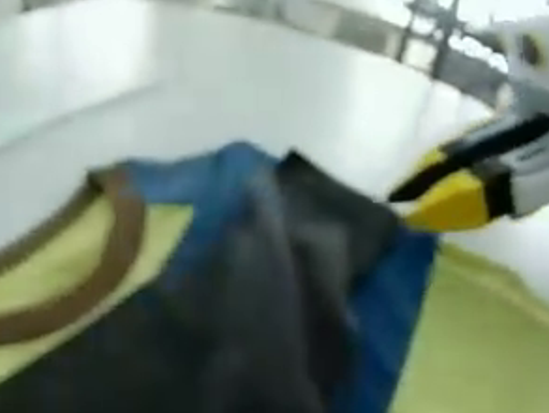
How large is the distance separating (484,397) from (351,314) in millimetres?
85

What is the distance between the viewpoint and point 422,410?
153 millimetres

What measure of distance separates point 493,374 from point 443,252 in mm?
85

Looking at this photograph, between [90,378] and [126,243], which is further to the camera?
[126,243]

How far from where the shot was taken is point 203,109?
0.35m

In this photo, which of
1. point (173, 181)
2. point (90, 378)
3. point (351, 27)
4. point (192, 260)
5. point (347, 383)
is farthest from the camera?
point (351, 27)

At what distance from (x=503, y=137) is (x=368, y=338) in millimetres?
163

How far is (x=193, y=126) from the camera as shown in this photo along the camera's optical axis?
0.32 metres

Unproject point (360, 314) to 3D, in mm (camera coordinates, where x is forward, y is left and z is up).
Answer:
(184, -43, -49)

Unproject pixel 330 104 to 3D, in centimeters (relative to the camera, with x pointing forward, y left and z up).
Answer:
(43.4, -6.5, 11.4)

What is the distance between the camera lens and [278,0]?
6.738 feet

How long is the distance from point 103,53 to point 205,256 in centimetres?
40.3

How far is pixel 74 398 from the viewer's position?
4.64 inches

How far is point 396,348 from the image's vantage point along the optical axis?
17.5 cm

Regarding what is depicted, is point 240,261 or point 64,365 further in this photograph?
point 240,261

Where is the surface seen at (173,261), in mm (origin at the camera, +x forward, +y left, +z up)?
(188, 49, -27)

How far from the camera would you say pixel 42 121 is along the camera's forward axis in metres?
0.29

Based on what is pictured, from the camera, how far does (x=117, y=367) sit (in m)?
0.13

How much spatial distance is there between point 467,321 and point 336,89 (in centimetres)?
35.2

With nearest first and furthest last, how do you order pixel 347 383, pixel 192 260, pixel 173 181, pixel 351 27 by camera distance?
pixel 347 383 < pixel 192 260 < pixel 173 181 < pixel 351 27

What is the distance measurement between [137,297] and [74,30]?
60.1 cm

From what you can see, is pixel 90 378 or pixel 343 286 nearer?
pixel 90 378

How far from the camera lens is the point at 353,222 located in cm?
23.5
